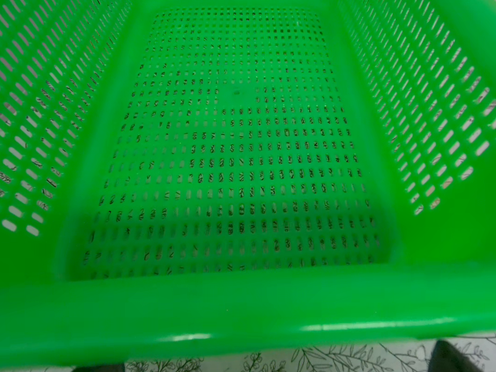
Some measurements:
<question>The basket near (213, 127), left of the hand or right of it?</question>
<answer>left</answer>
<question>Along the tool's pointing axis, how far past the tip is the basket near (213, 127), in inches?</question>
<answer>approximately 6.3 inches</answer>
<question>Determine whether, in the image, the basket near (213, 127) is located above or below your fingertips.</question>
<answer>above</answer>
